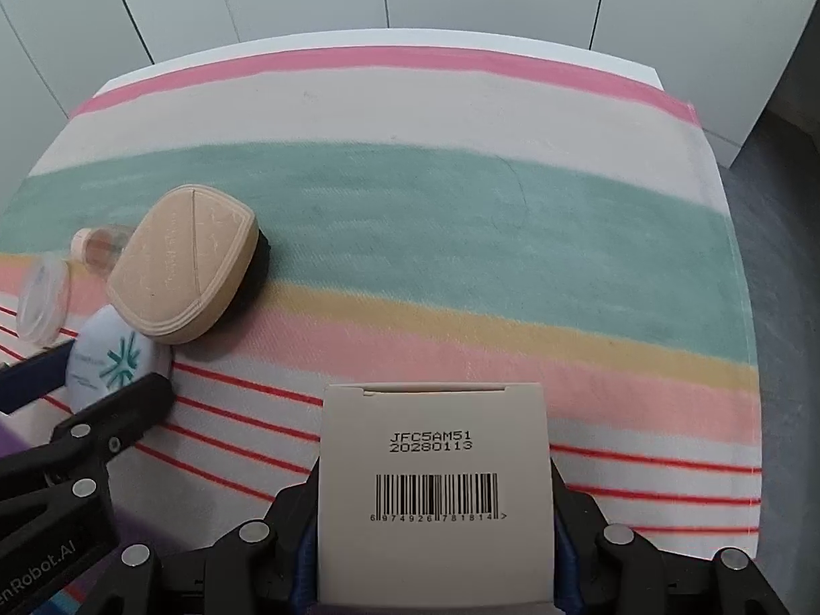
Between the claim that the compact is further left than the barcode and the claim that the barcode is further left than the compact, which is correct, the first claim or the second claim?
Answer:
the first claim
Would taping a card over the left half of the image leave the compact mostly uncovered?
Answer:
no
Viewed upside down, would the compact look higher in the photo than the barcode?
Answer:
no
Suppose the image is a map with north at the bottom. Is the barcode north of the compact?
Answer:
yes
Suppose a depth sensor's output is colored so far things are bright and near things are dark. Which of the compact or the barcode shows up brighter?
Answer:
the compact
